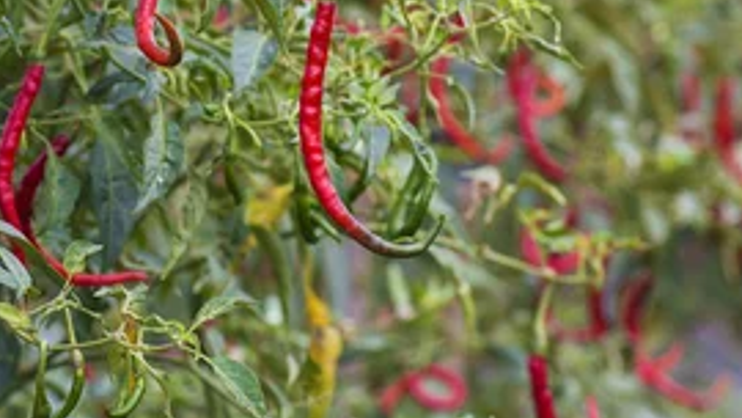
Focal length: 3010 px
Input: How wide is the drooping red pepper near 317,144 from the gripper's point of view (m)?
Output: around 0.01 meters
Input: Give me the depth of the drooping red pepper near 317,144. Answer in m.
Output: around 1.35 meters
